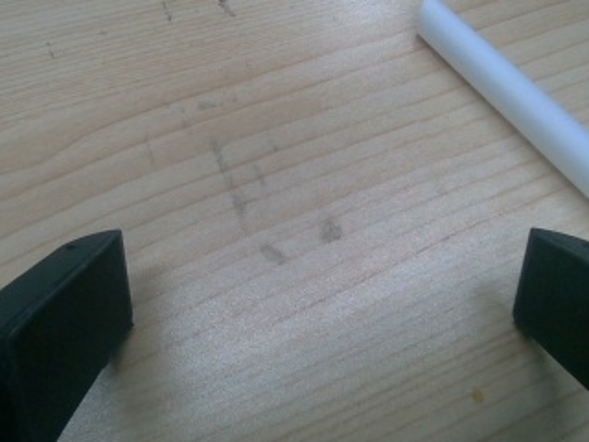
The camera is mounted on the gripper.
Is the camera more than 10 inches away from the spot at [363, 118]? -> No
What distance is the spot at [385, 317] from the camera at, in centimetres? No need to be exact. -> I'd estimate 10 centimetres.
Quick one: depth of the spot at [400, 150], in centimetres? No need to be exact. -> It's about 12 centimetres away.
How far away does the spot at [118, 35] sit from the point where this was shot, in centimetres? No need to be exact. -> It's roughly 14 centimetres from the lens.
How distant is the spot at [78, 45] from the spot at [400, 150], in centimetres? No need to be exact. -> Approximately 12 centimetres.
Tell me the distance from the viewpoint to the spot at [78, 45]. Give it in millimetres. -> That's 136 millimetres.
